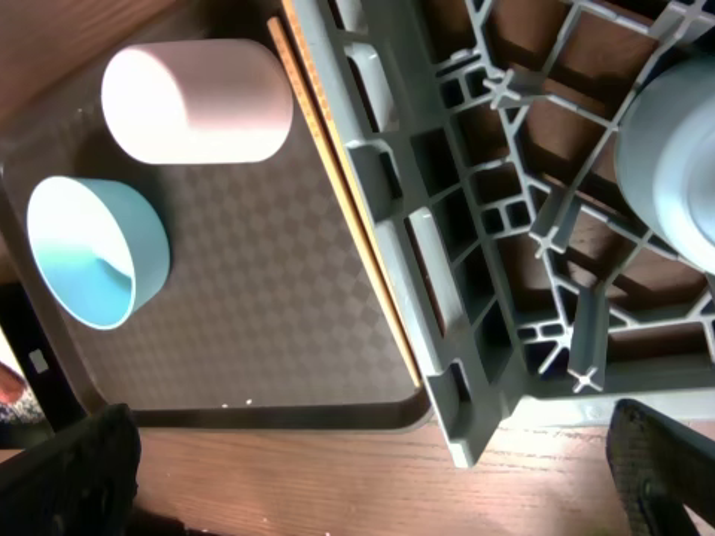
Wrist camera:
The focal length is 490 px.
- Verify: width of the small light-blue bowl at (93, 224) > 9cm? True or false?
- true
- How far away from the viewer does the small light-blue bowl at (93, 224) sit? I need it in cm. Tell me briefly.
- About 39.9cm from the camera.
